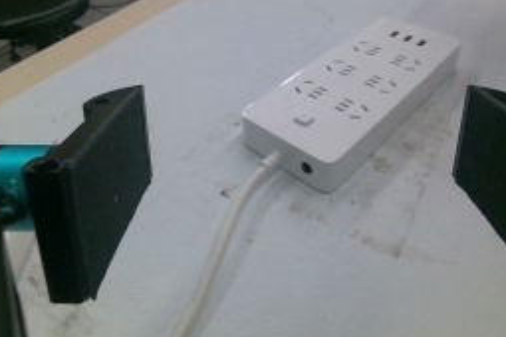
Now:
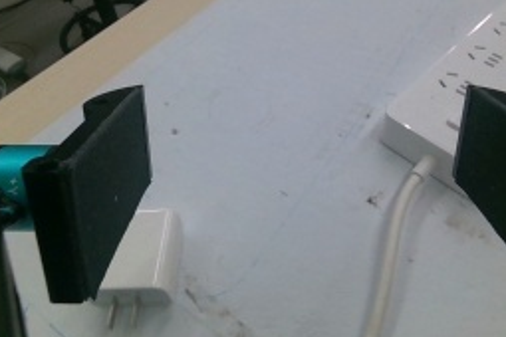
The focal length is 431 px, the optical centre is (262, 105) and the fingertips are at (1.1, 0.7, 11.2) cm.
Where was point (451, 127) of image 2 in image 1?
[298, 124]
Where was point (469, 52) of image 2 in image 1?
[327, 65]
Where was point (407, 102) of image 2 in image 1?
[263, 105]
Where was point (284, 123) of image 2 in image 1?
[159, 132]
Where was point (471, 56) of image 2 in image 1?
[328, 68]
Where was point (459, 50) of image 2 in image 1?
[319, 63]
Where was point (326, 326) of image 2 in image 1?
[157, 301]
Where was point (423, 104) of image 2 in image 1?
[276, 106]
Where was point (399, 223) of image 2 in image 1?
[238, 208]
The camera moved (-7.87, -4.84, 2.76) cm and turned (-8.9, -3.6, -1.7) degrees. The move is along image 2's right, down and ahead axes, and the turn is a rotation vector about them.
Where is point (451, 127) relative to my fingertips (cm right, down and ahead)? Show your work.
Match in image 1: (298, 124)
Lens distortion: small
With the camera's turn undone = (298, 124) rotated by (8.9, 3.6, 1.7) degrees = (326, 58)
Parallax in x = 326 - 451 = -125 px
Pixels from centre = 326 - 262 = 64 px
Depth = (focal length × move right - pixels from centre × move ahead) / parallax = (431 × (-7.87) - 64 × 2.76) / (-125) = (-3391.97 - 176.64) / (-125) = -3568.61 / (-125) = 28.5 cm
Right of the camera = (x - centre x) × depth / focal length = (451 - 262) × 28.5 / 431 = 12.5 cm
Down from the camera = (y - centre y) × depth / focal length = (127 - 105) × 28.5 / 431 = 1.5 cm
From the fingertips = (right, down, depth) - fingertips = (12.5, 1.5, 28.5) - (1.1, 0.7, 11.2) = (11.4, 0.8, 17.3) cm
Between the fingers? no
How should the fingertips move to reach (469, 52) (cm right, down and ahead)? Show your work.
Match in image 1: (327, 65)
Lens distortion: small
With the camera's turn undone = (327, 65) rotated by (8.9, 3.6, 1.7) degrees = (359, -3)
Parallax in x = 359 - 469 = -110 px
Pixels from centre = 359 - 262 = 97 px
Depth = (focal length × move right - pixels from centre × move ahead) / parallax = (431 × (-7.87) - 97 × 2.76) / (-110) = (-3391.97 - 267.72) / (-110) = -3659.69 / (-110) = 33.3 cm
Right of the camera = (x - centre x) × depth / focal length = (469 - 262) × 33.3 / 431 = 16.0 cm
Down from the camera = (y - centre y) × depth / focal length = (52 - 105) × 33.3 / 431 = -4.1 cm
From the fingertips = (right, down, depth) - fingertips = (16.0, -4.1, 33.3) - (1.1, 0.7, 11.2) = (14.9, -4.8, 22.1) cm
Between the fingers? no
